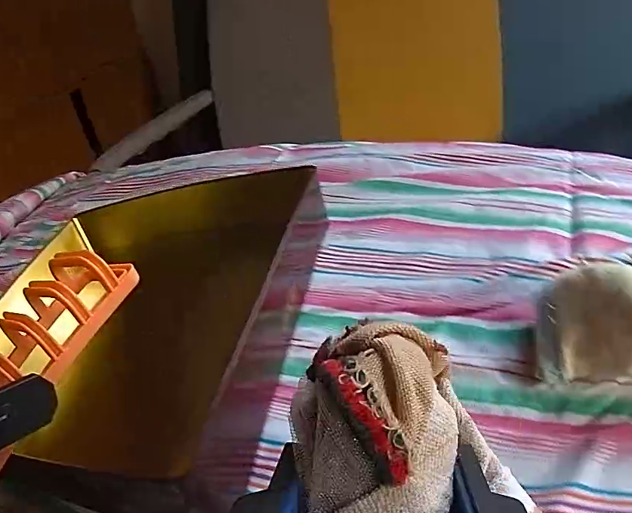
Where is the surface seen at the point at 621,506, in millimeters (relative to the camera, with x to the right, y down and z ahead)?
(131, 104, 146)

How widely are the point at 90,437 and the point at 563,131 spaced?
3.119ft

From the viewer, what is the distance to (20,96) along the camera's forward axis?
113.0 centimetres

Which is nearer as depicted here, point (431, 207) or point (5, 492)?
point (5, 492)

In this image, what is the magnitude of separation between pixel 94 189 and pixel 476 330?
0.646 meters

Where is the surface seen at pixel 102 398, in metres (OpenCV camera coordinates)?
(-0.150, 0.091, 0.285)

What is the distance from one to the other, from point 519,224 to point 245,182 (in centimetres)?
22.4

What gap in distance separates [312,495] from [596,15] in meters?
0.988

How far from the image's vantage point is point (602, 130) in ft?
2.625

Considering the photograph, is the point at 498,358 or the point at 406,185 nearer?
the point at 498,358

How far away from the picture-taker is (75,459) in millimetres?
247

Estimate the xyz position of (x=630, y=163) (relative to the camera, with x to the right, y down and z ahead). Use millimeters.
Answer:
(310, -108, 386)

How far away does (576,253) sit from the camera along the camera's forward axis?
0.963 feet

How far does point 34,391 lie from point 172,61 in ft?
5.443

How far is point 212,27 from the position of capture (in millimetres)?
1140

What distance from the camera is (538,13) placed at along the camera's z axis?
767 mm

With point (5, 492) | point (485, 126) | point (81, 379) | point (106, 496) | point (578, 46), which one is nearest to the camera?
point (106, 496)

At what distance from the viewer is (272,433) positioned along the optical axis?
0.229 metres

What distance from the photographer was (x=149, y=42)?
5.025 ft

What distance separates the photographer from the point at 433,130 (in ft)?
3.214

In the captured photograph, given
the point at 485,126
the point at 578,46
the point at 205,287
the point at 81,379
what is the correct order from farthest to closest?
1. the point at 485,126
2. the point at 578,46
3. the point at 205,287
4. the point at 81,379

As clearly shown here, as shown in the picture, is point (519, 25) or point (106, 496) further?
point (519, 25)

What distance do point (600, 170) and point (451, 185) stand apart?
5.96 inches
